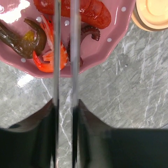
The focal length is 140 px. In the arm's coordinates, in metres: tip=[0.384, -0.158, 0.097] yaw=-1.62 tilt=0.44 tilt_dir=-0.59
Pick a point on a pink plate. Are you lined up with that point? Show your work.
Pink plate: pixel (115, 33)
Where the gripper would land: (56, 70)
Gap right in the picture ≈ 0.083 m
Gap up in the picture ≈ 0.059 m
Picture right, in the arm's axes = (cos(yaw), sin(yaw)) = (cos(-1.62), sin(-1.62)) = (-0.049, -0.999)
Picture up, in the arm's axes = (-sin(yaw), cos(yaw)) = (0.999, -0.049)
Move = gap right × picture right + gap up × picture up = 0.083 × (-0.049, -0.999) + 0.059 × (0.999, -0.049) = (0.055, -0.086) m
New position = tip + move = (0.384, -0.158) + (0.055, -0.086) = (0.439, -0.244) m
Distance to move = √(0.055² + (-0.086)²) = 0.102 m
Lined up (within 0.02 m)? 0.102 ≥ 0.02, so no
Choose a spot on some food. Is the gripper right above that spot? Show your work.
Food: pixel (52, 57)
Where the gripper would land: (56, 70)
Gap right in the picture ≈ -0.008 m
Gap up in the picture ≈ 0.031 m
Picture right, in the arm's axes = (cos(yaw), sin(yaw)) = (cos(-1.62), sin(-1.62)) = (-0.049, -0.999)
Picture up, in the arm's axes = (-sin(yaw), cos(yaw)) = (0.999, -0.049)
Move = gap right × picture right + gap up × picture up = -0.008 × (-0.049, -0.999) + 0.031 × (0.999, -0.049) = (0.031, 0.006) m
New position = tip + move = (0.384, -0.158) + (0.031, 0.006) = (0.415, -0.152) m
Distance to move = √(0.031² + 0.006²) = 0.032 m
Lined up (within 0.02 m)? 0.032 ≥ 0.02, so no
